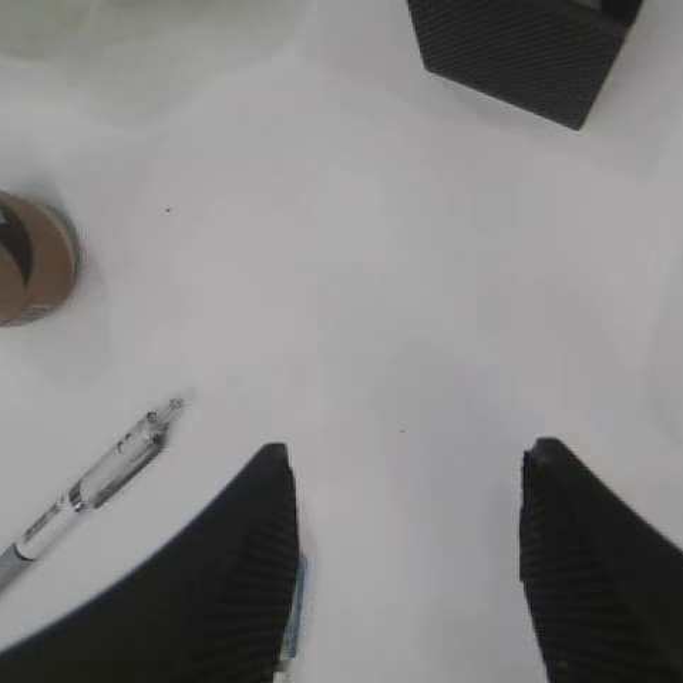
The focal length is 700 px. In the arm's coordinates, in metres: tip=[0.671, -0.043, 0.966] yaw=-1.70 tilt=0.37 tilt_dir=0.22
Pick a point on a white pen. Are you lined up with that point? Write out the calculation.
White pen: at (141, 444)
Going straight down, the gripper lands at: (449, 341)
Offset right in the image ≈ -0.132 m
Offset up in the image ≈ -0.045 m
Image right, in the arm's axes = (cos(yaw), sin(yaw)) = (cos(-1.70), sin(-1.70)) = (-0.129, -0.992)
Image up, in the arm's axes = (-sin(yaw), cos(yaw)) = (0.992, -0.129)
Move = offset right * image right + offset up * image up = -0.132 * (-0.129, -0.992) + (-0.045) * (0.992, -0.129) = (-0.028, 0.137) m
Target = tip + move = (0.671, -0.043) + (-0.028, 0.137) = (0.643, 0.094) m
Length of the move = sqrt((-0.028)^2 + 0.137^2) = 0.140 m
Lined up (within 0.02 m)? 0.140 >= 0.02, so no
